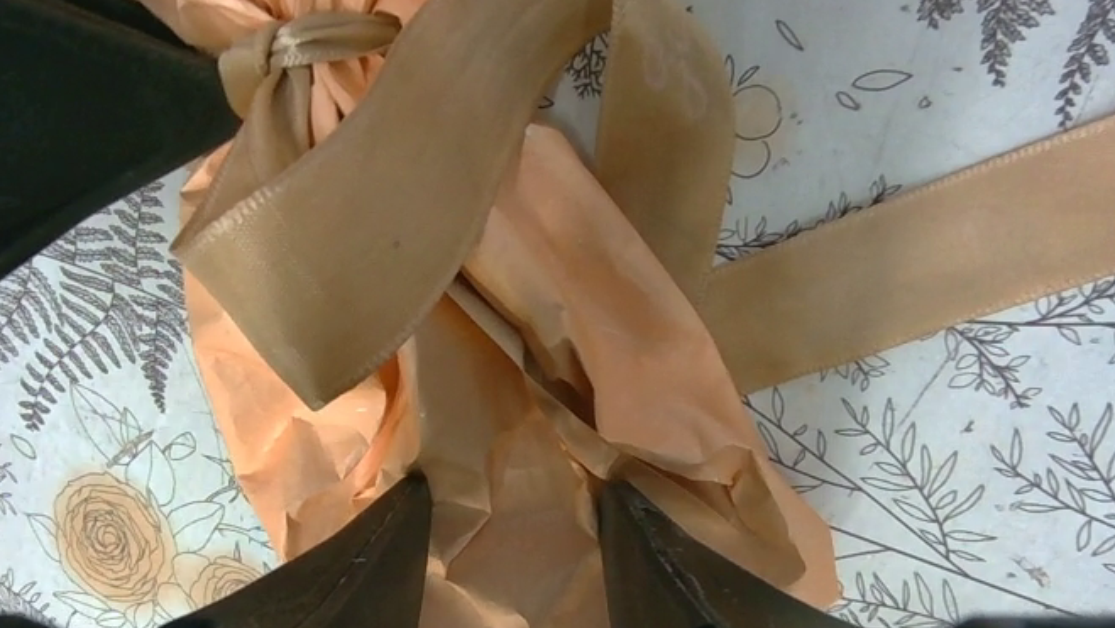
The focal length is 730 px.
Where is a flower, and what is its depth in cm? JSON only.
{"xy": [109, 525], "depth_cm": 20.0}
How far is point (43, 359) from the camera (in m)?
0.192
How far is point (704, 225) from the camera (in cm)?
14.0
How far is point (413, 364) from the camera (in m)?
0.130
